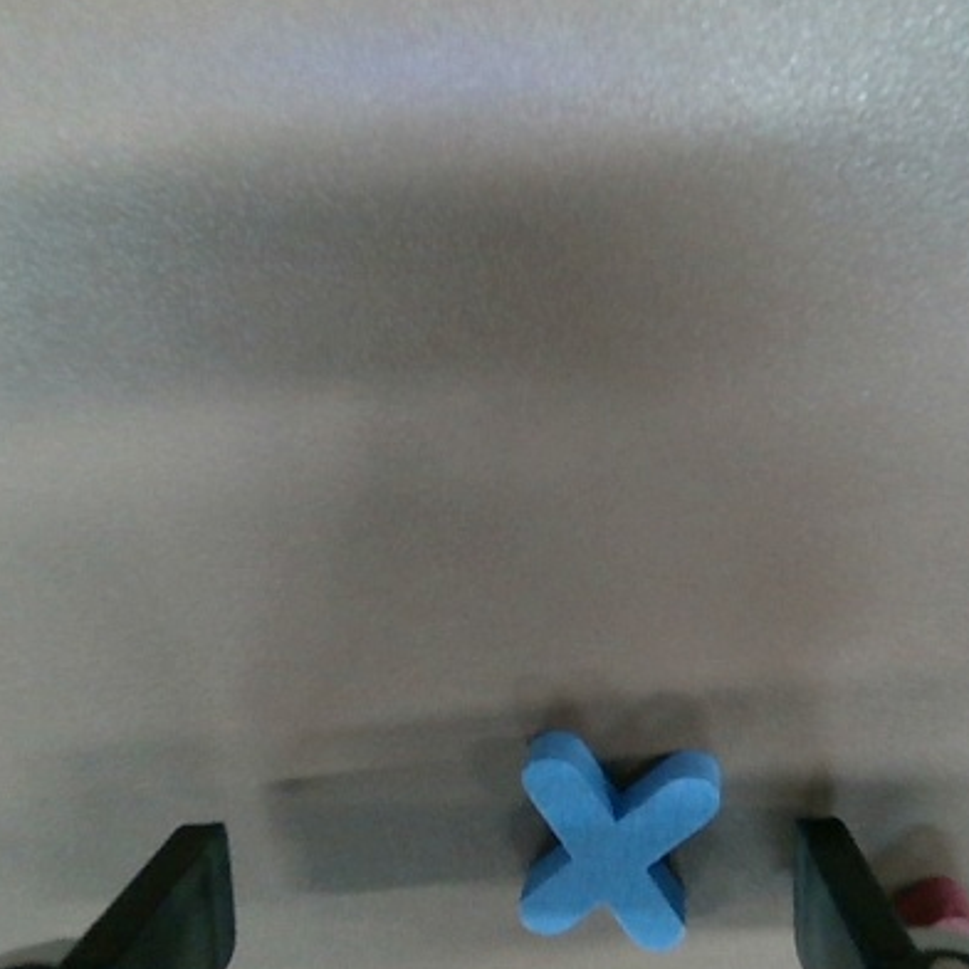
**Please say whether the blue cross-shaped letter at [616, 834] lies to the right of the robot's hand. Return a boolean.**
True

